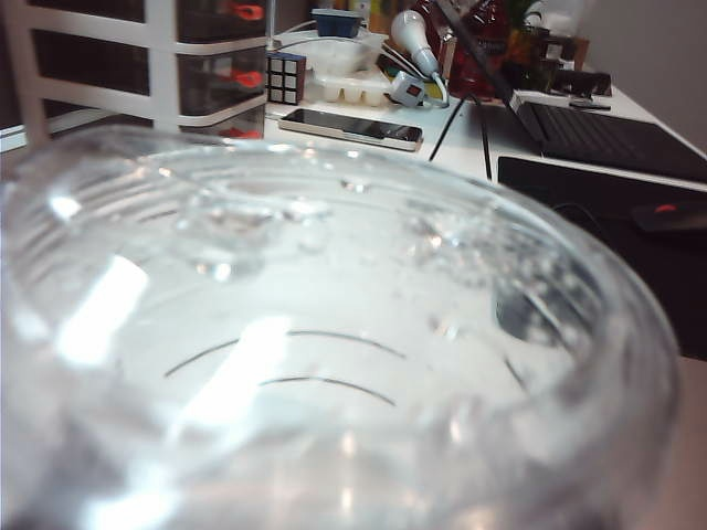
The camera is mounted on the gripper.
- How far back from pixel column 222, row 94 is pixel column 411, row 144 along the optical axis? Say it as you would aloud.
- seven inches
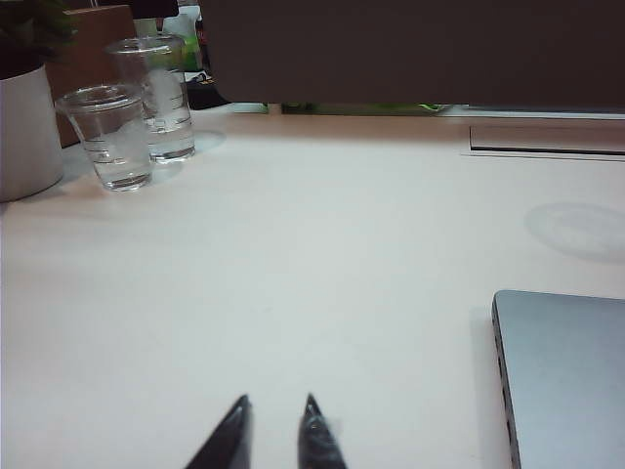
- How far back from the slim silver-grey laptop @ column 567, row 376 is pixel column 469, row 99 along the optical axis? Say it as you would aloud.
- sixteen inches
